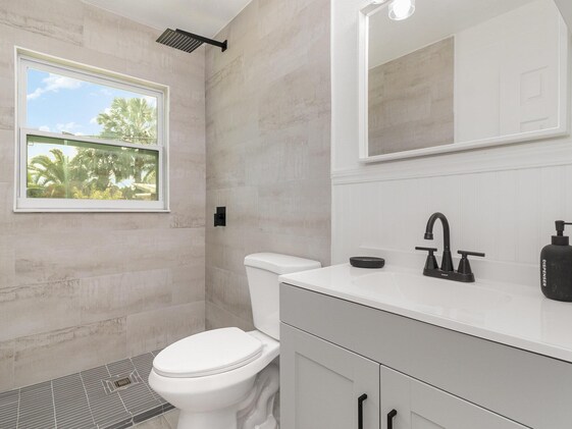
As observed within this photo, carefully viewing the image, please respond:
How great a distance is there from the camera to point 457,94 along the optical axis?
110 cm

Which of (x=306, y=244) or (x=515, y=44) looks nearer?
(x=515, y=44)

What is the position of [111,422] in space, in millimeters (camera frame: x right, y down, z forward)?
(-893, 1063, 1542)

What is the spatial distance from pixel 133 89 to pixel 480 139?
2.29 meters

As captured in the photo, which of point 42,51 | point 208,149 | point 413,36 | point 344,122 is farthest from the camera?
point 208,149

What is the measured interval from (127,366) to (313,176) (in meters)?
1.81

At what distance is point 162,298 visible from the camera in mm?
2319

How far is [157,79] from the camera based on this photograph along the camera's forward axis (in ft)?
7.52

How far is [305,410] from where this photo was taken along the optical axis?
999 millimetres

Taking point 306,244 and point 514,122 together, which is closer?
point 514,122

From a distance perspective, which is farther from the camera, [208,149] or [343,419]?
[208,149]

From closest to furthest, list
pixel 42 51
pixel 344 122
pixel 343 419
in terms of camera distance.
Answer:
pixel 343 419 → pixel 344 122 → pixel 42 51

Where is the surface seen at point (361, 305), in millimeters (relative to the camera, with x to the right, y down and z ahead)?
(202, 245, 833)

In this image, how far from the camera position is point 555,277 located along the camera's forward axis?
80 centimetres

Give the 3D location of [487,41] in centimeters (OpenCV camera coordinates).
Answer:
(66, -57, 103)

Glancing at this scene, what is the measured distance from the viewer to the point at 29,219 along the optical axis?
6.00ft

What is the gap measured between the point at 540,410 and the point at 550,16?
1.03 metres

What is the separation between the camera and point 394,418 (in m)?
0.75

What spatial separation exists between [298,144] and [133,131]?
4.55 ft

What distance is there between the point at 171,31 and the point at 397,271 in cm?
190

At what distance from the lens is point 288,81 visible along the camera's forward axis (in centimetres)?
173

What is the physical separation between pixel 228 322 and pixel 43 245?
130cm

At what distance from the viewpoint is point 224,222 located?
224cm
